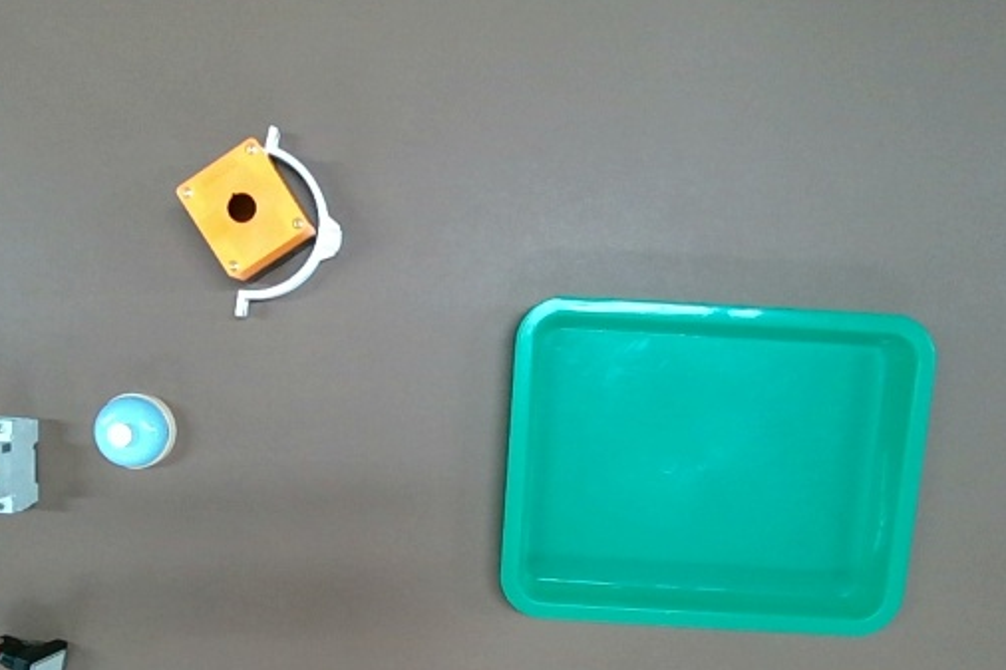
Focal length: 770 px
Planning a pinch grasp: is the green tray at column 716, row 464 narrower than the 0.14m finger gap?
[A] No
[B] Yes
[A] No
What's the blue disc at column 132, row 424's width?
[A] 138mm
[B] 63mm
[B] 63mm
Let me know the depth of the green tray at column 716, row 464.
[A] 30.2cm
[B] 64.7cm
[B] 64.7cm
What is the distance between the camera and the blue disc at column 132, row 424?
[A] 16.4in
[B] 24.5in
[B] 24.5in
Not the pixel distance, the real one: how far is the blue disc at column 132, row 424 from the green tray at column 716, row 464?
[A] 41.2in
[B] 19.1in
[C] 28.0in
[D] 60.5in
[B] 19.1in
